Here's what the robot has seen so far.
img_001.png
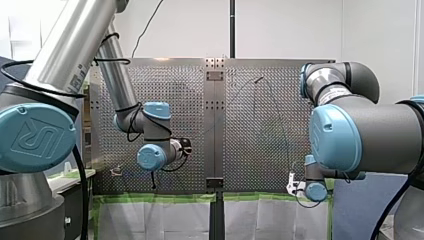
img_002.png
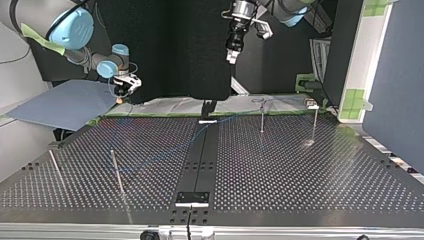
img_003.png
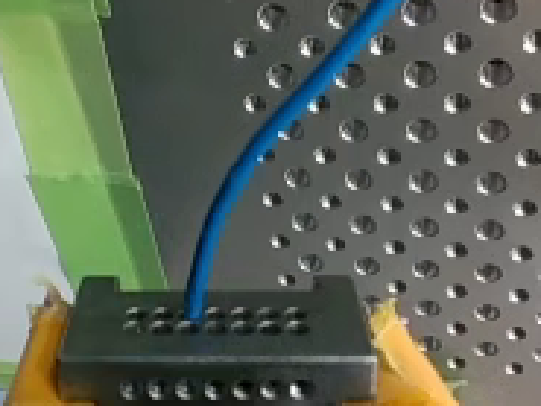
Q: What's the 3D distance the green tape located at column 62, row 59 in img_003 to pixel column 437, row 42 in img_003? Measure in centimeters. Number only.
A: 12
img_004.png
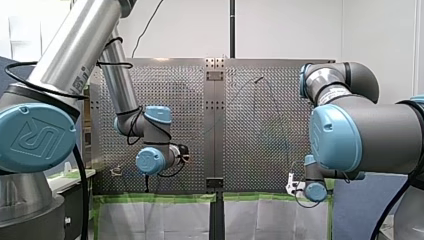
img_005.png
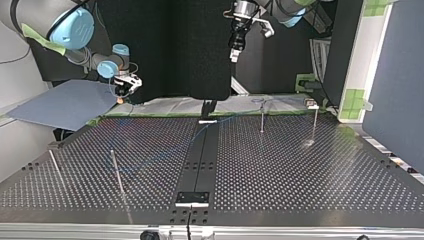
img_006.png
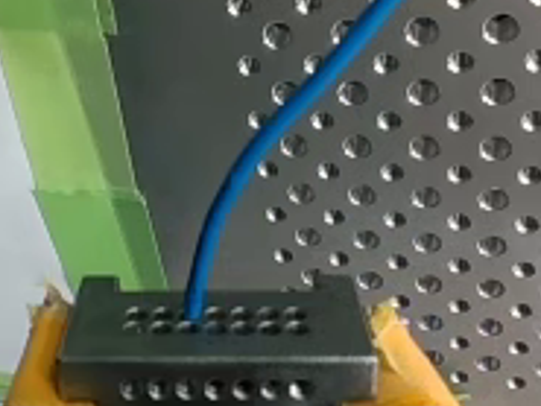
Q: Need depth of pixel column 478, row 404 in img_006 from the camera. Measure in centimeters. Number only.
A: 36
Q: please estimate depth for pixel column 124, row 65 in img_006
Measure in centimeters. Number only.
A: 28
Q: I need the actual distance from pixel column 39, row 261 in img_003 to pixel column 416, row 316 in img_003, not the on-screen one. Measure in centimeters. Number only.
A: 15
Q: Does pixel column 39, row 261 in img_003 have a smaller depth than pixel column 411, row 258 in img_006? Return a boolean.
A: False
